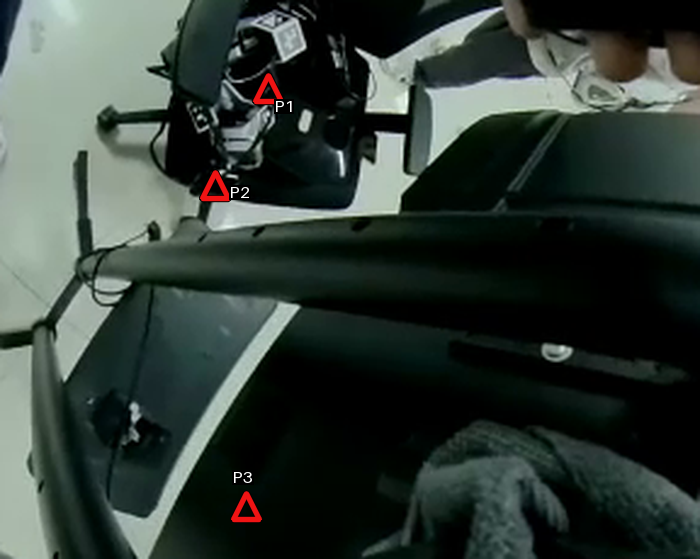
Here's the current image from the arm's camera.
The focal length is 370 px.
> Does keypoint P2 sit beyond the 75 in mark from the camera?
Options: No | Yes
No
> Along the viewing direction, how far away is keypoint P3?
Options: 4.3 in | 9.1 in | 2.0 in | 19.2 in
9.1 in
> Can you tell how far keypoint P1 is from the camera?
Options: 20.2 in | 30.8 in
30.8 in
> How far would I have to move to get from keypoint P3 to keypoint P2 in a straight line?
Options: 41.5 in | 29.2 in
29.2 in
